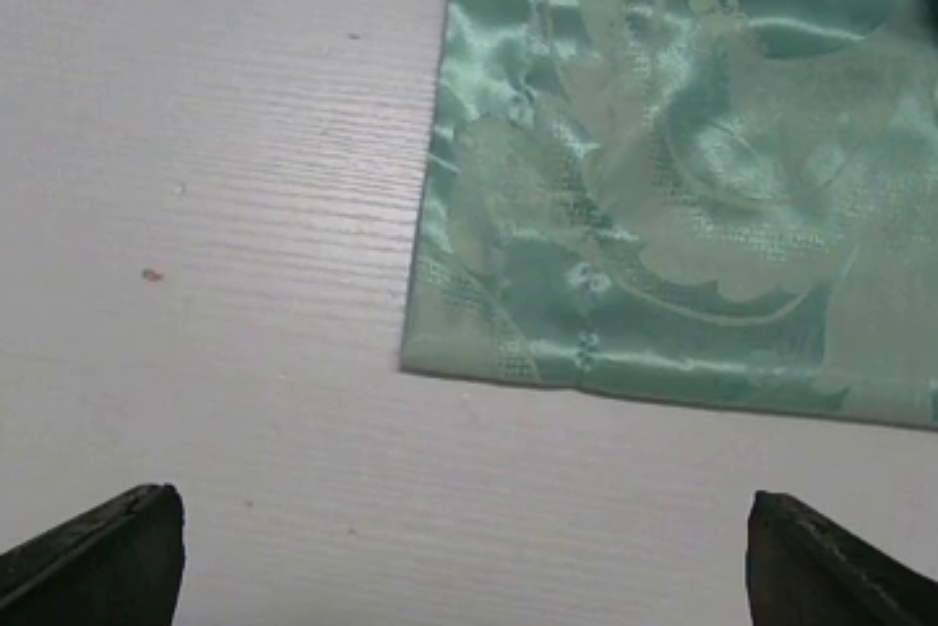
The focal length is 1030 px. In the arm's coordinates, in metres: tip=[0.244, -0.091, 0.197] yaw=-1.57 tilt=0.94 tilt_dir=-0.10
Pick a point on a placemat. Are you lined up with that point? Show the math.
Placemat: pixel (743, 173)
Where the gripper would land if lowered straight down: (405, 478)
Offset right in the image ~ 0.111 m
Offset up in the image ~ 0.102 m
Image right, in the arm's axes = (cos(yaw), sin(yaw)) = (cos(-1.57), sin(-1.57)) = (0.001, -1.000)
Image up, in the arm's axes = (-sin(yaw), cos(yaw)) = (1.000, 0.001)
Move = offset right * image right + offset up * image up = 0.111 * (0.001, -1.000) + 0.102 * (1.000, 0.001) = (0.102, -0.111) m
New position = tip + move = (0.244, -0.091) + (0.102, -0.111) = (0.346, -0.202) m
Distance to move = sqrt(0.102**2 + (-0.111)**2) = 0.151 m
Lined up (within 0.02 m)? 0.151 >= 0.02, so no
